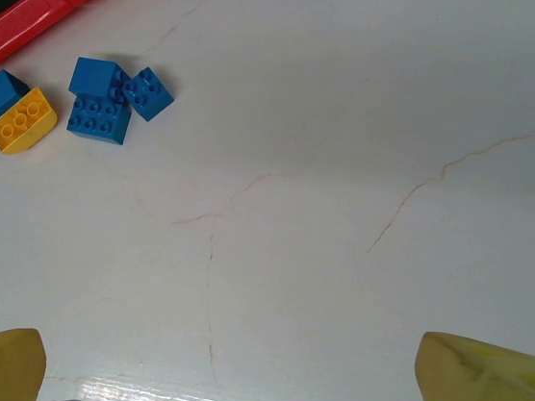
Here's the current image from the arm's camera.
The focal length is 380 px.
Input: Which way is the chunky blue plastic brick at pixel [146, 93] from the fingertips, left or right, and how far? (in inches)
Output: Looks like 2.8 inches left.
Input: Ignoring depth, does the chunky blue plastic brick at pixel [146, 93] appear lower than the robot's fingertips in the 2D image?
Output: No.
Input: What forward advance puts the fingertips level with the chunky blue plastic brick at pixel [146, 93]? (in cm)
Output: 26.6 centimeters forward.
